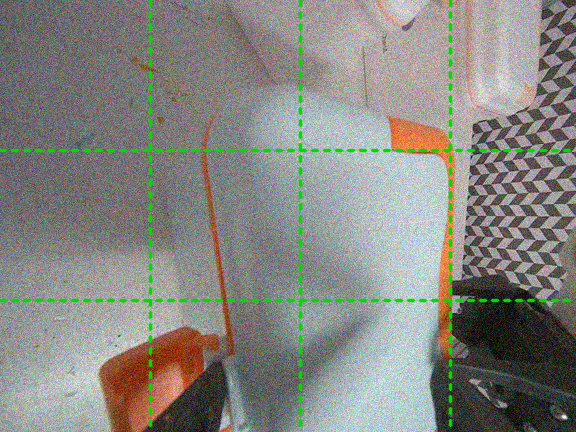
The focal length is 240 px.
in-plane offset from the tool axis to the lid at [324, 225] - Right: 0.4 cm / up: 4.7 cm.
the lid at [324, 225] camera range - 9.4 cm.
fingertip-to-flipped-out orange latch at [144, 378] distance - 6.3 cm.
